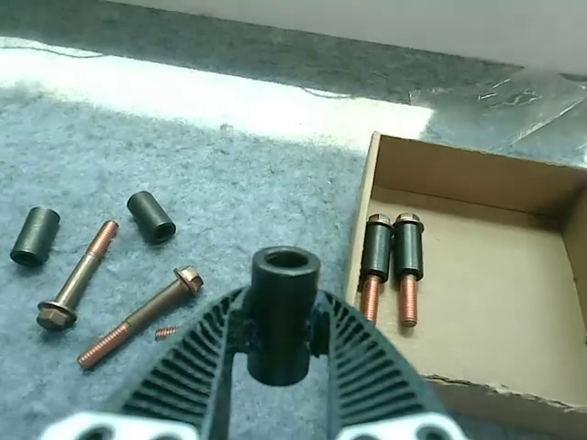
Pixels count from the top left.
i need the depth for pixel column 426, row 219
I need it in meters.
0.294 m
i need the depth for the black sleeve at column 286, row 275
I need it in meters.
0.106 m
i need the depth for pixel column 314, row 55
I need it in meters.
0.423 m
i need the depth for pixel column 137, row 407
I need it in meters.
0.078 m
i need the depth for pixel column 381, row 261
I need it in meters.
0.251 m
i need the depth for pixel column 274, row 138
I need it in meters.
0.340 m
